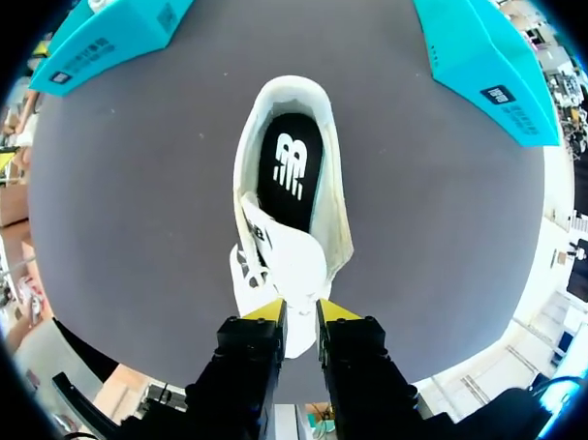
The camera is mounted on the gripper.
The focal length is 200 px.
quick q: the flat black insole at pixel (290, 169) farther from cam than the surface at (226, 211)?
no
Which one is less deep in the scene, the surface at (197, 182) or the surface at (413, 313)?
surface at (197, 182)
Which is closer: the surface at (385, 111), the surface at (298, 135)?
surface at (298, 135)
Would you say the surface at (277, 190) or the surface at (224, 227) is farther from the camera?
surface at (224, 227)
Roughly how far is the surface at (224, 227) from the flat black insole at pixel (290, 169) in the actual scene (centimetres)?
11
